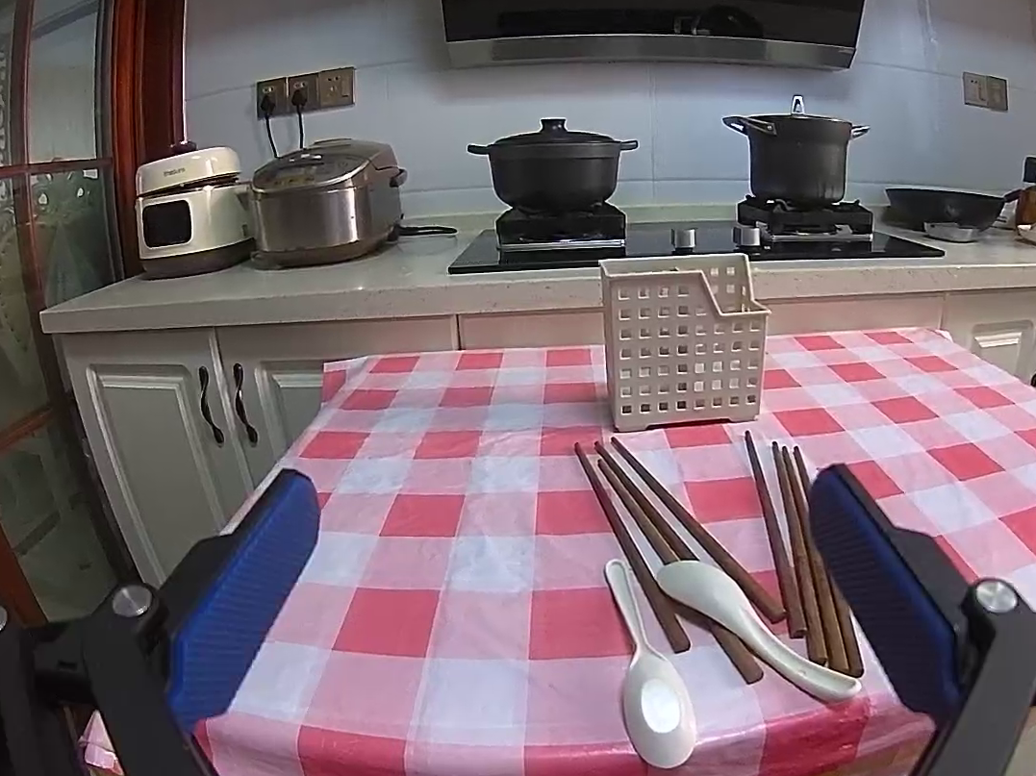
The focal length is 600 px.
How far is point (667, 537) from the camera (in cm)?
37.3
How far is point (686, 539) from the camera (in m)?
0.371
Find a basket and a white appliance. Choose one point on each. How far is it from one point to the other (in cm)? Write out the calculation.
Basket: pixel (682, 319), depth ~ 51.0 cm
White appliance: pixel (190, 197), depth ~ 93.5 cm
Difference in the image plane ~ 82.6 cm
Depth difference = 93.5 - 51.0 = 42.5 cm
Straight-line distance = sqrt(difference in the image plane**2 + depth difference**2) = sqrt(82.6**2 + 42.5**2) = 92.9 cm
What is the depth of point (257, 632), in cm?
8.0
